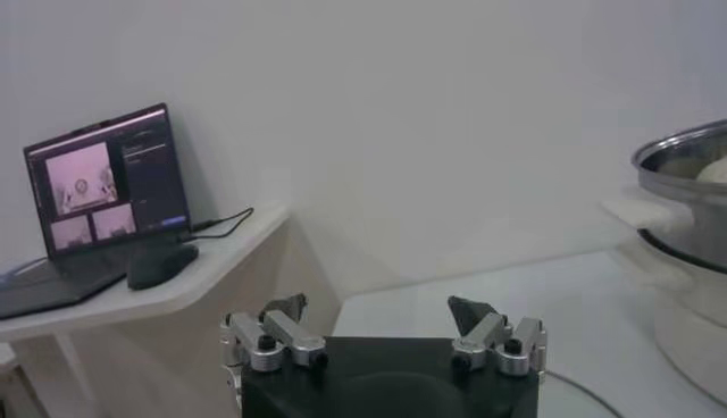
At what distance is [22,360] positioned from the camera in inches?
29.84

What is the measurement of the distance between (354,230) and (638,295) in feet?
1.51

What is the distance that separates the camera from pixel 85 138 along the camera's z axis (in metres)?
0.73

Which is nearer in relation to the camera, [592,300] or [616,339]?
[616,339]

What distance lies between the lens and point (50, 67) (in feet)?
2.37

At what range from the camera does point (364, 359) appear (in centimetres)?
15.8

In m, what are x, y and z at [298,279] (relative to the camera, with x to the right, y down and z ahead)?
(-0.139, 0.143, 0.773)

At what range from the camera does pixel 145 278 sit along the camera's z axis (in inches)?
18.10

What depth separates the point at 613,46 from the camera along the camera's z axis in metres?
0.58

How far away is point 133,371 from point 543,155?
3.409ft

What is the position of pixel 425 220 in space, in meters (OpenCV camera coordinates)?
(0.112, 0.019, 0.699)

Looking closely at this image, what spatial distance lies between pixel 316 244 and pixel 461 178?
30.7cm

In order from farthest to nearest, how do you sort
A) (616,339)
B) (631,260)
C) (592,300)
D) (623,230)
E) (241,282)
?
1. (241,282)
2. (623,230)
3. (592,300)
4. (616,339)
5. (631,260)

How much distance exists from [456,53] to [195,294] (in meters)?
0.53

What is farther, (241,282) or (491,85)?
(241,282)

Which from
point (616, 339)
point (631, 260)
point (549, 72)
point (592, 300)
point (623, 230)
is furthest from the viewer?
point (623, 230)

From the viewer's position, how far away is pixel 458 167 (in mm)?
665

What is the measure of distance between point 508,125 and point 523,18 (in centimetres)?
16.6

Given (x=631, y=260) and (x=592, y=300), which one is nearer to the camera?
(x=631, y=260)

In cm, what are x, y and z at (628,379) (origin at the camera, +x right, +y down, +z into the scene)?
(28.3, 18.1, 39.7)

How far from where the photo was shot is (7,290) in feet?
2.03

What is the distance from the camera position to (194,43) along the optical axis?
67.2 centimetres

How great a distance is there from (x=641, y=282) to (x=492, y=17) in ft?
1.49
